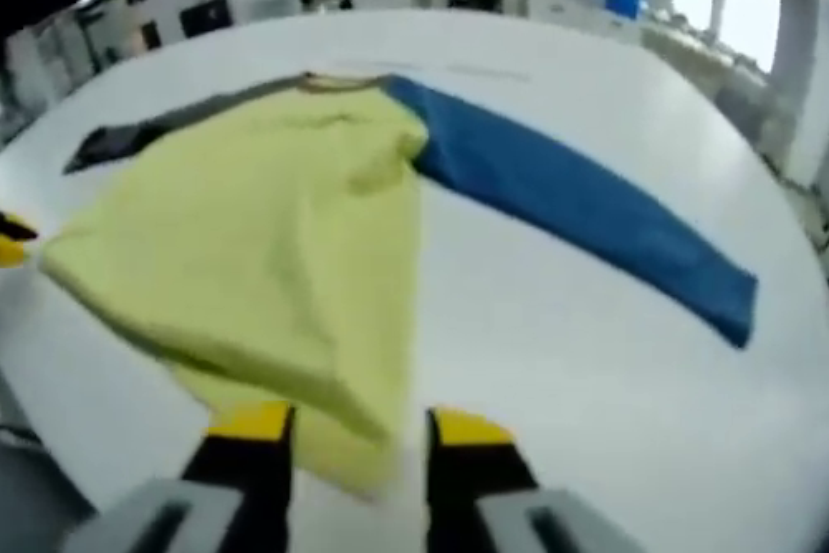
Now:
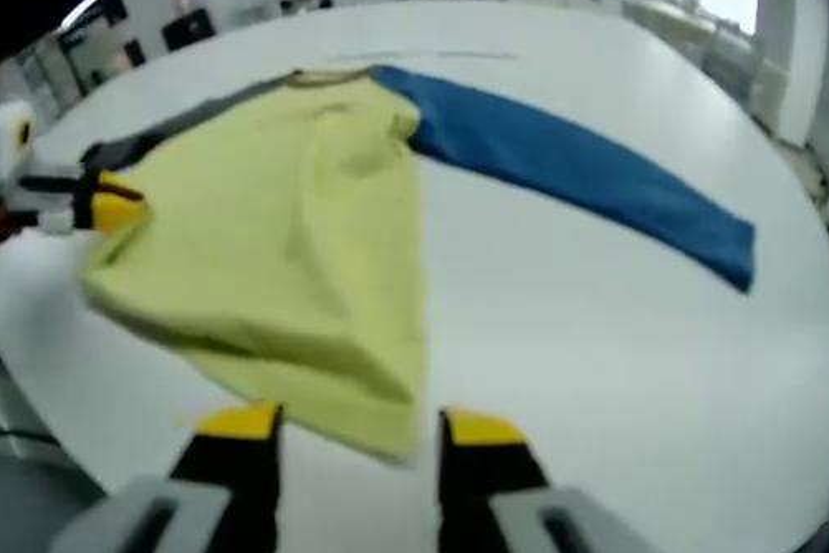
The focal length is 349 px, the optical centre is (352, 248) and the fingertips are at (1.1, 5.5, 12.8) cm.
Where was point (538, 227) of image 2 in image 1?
[535, 266]
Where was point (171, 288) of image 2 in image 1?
[154, 295]
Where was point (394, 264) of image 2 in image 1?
[384, 293]
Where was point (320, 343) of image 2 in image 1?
[298, 371]
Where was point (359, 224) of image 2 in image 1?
[353, 247]
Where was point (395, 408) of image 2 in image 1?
[369, 445]
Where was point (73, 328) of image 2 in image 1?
[59, 324]
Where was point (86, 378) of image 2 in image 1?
[69, 377]
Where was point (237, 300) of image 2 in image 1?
[218, 316]
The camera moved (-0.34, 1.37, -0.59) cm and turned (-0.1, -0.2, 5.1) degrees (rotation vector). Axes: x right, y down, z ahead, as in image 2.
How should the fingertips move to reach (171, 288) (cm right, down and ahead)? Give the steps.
In image 1: (154, 295)
Lens distortion: too large to triangulate
Depth by eye: about 21.0 cm
Right of the camera: about -12.1 cm
Down from the camera: about 2.7 cm
From the fingertips = (right, down, depth) - fingertips = (-12.1, 2.7, 21.0) - (1.1, 5.5, 12.8) = (-13.2, -2.8, 8.2) cm
Is that point where the fingertips would close? no
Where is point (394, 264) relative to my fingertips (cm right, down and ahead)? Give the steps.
In image 1: (384, 293)
Lens distortion: small
Corrected for the turn = (384, 293) rotated by (0.1, 0.2, -5.1) degrees = (389, 289)
Disparity in y = 289 - 264 = 25 px
Pixels from centre = 289 - 248 = 41 px
Depth = (focal length * move down - pixels from centre * move ahead) / disparity = (349 * 1.37 - 41 * (-0.59)) / 25 = (478.13 - (-24.19)) / 25 = 502.32 / 25 = 20.1 cm
Right of the camera = (x - centre x) * depth / focal length = (394 - 352) * 20.1 / 349 = 2.4 cm
Down from the camera = (y - centre y) * depth / focal length = (264 - 248) * 20.1 / 349 = 0.9 cm
From the fingertips = (right, down, depth) - fingertips = (2.4, 0.9, 20.1) - (1.1, 5.5, 12.8) = (1.3, -4.6, 7.3) cm
Is that point where the fingertips would close? no
